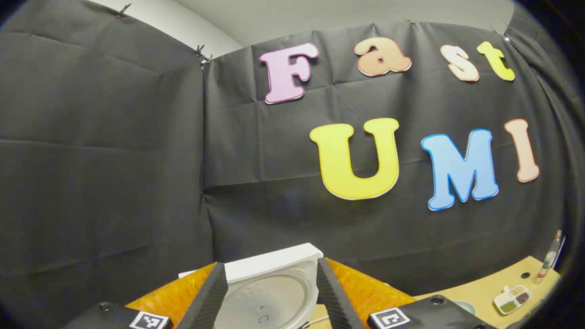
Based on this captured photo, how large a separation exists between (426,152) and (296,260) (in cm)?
70.5

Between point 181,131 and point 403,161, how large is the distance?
1.015m

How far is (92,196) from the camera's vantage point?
1.564 feet

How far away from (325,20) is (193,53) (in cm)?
190.4

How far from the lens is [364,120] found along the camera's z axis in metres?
0.848

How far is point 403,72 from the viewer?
0.801 m

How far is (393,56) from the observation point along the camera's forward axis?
82.2cm

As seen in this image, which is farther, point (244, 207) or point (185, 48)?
point (185, 48)

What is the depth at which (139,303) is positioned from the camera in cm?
6.8

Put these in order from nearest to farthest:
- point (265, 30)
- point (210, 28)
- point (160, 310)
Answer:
1. point (160, 310)
2. point (210, 28)
3. point (265, 30)

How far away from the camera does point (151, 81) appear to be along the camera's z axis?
80.1cm

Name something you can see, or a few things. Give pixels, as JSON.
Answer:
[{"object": "dish", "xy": [511, 298]}]

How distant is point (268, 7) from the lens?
1997 millimetres

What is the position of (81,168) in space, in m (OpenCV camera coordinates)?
(-0.670, 0.009, 0.447)

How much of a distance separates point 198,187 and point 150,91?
58.7 cm

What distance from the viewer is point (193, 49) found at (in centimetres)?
116.7

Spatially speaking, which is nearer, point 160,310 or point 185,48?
point 160,310

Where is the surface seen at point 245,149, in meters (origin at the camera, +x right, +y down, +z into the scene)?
(-0.221, -0.083, 1.009)
